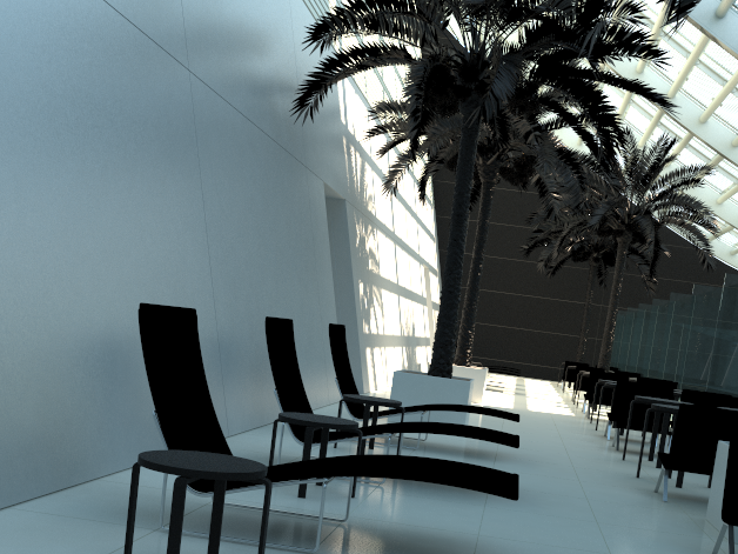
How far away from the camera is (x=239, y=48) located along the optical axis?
11642 millimetres

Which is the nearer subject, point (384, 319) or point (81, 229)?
point (81, 229)

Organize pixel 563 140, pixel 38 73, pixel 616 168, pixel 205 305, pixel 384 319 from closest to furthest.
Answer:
pixel 38 73, pixel 205 305, pixel 384 319, pixel 616 168, pixel 563 140

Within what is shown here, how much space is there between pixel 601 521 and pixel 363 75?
52.3 feet

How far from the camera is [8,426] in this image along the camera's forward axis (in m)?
5.53

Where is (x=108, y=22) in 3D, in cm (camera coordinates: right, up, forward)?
(-184, 176, 786)

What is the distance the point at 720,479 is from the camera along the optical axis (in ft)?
24.9

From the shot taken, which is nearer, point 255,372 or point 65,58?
point 65,58

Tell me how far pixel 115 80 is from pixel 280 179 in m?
5.13

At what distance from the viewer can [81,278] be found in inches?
265

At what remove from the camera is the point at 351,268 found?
17716 mm

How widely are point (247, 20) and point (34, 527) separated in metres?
8.22

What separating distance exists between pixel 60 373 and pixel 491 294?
1277 inches

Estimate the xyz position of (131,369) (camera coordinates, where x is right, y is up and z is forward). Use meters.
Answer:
(-1.67, -0.66, 7.33)

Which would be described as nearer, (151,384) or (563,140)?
(151,384)

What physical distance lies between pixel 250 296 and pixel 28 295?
4897 mm

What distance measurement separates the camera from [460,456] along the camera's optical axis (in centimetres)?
1012

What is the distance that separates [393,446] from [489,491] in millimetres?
5311

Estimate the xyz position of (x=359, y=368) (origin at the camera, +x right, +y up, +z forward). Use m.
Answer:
(-0.17, -1.57, 17.59)

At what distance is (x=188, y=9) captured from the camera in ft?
32.5

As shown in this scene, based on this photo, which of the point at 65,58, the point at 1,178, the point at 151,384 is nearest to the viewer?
the point at 151,384

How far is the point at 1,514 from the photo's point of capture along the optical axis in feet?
17.1

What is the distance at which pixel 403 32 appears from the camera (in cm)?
1317
